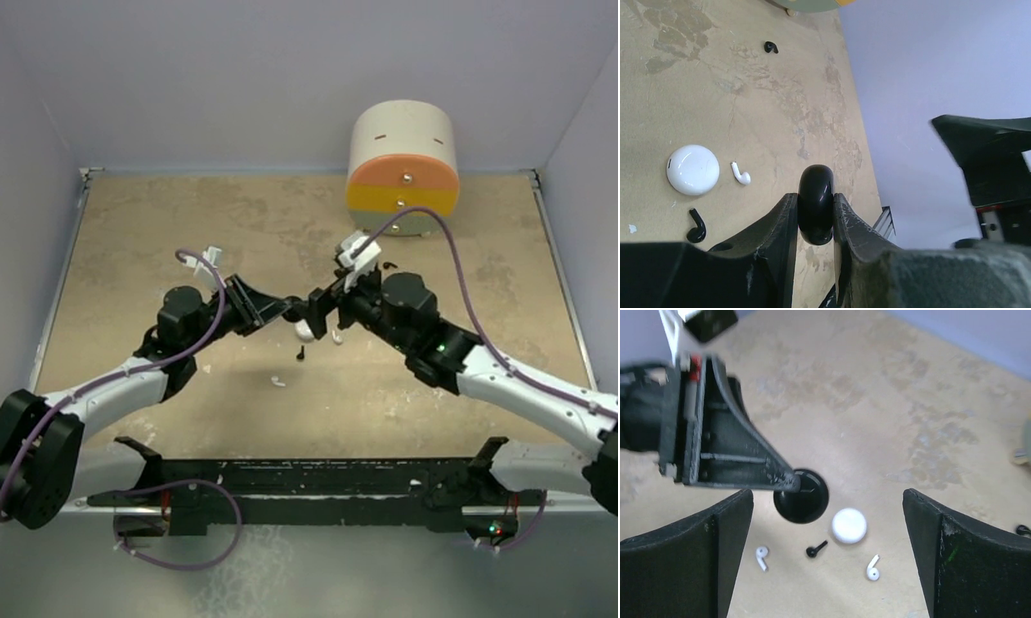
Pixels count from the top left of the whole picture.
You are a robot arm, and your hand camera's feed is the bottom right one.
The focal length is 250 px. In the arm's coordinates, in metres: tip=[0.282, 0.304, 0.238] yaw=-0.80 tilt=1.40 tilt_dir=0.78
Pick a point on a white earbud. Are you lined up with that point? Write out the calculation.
White earbud: pixel (761, 559)
Where the gripper would land if lowered straight down: (841, 559)
Gap right in the picture ~ -0.110 m
Gap up in the picture ~ 0.000 m
Picture right, in the arm's axes = (cos(yaw), sin(yaw)) = (cos(-0.80), sin(-0.80)) = (0.697, -0.717)
Picture up, in the arm's axes = (-sin(yaw), cos(yaw)) = (0.717, 0.697)
Move = gap right * picture right + gap up * picture up = -0.110 * (0.697, -0.717) + 0.000 * (0.717, 0.697) = (-0.077, 0.079) m
New position = tip + move = (0.282, 0.304) + (-0.077, 0.079) = (0.205, 0.383) m
Distance to move = sqrt((-0.077)**2 + 0.079**2) = 0.110 m
Lined up (within 0.02 m)? 0.110 >= 0.02, so no
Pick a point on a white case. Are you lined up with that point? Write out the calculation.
White case: pixel (849, 525)
Where the gripper would land if lowered straight down: (841, 559)
Gap right in the picture ~ 0.013 m
Gap up in the picture ~ 0.040 m
Picture right, in the arm's axes = (cos(yaw), sin(yaw)) = (cos(-0.80), sin(-0.80)) = (0.697, -0.717)
Picture up, in the arm's axes = (-sin(yaw), cos(yaw)) = (0.717, 0.697)
Move = gap right * picture right + gap up * picture up = 0.013 * (0.697, -0.717) + 0.040 * (0.717, 0.697) = (0.038, 0.019) m
New position = tip + move = (0.282, 0.304) + (0.038, 0.019) = (0.320, 0.323) m
Distance to move = sqrt(0.038**2 + 0.019**2) = 0.042 m
Lined up (within 0.02 m)? 0.042 >= 0.02, so no
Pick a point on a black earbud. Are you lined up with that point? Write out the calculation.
Black earbud: pixel (816, 549)
Where the gripper would land if lowered straight down: (841, 559)
Gap right in the picture ~ -0.034 m
Gap up in the picture ~ 0.011 m
Picture right, in the arm's axes = (cos(yaw), sin(yaw)) = (cos(-0.80), sin(-0.80)) = (0.697, -0.717)
Picture up, in the arm's axes = (-sin(yaw), cos(yaw)) = (0.717, 0.697)
Move = gap right * picture right + gap up * picture up = -0.034 * (0.697, -0.717) + 0.011 * (0.717, 0.697) = (-0.016, 0.032) m
New position = tip + move = (0.282, 0.304) + (-0.016, 0.032) = (0.266, 0.336) m
Distance to move = sqrt((-0.016)**2 + 0.032**2) = 0.036 m
Lined up (within 0.02 m)? 0.036 >= 0.02, so no
